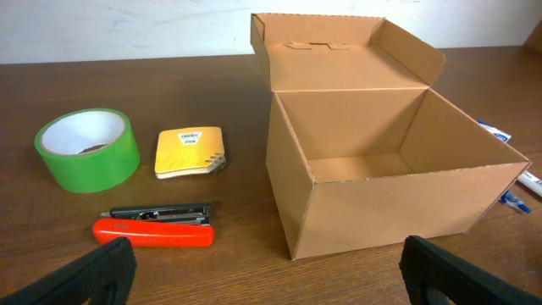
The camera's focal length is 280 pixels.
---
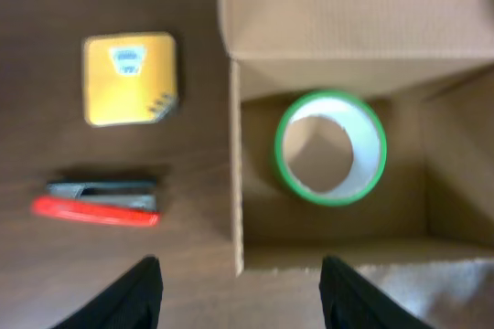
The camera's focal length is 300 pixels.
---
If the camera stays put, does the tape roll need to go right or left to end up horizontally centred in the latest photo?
left

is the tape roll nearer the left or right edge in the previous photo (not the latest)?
left

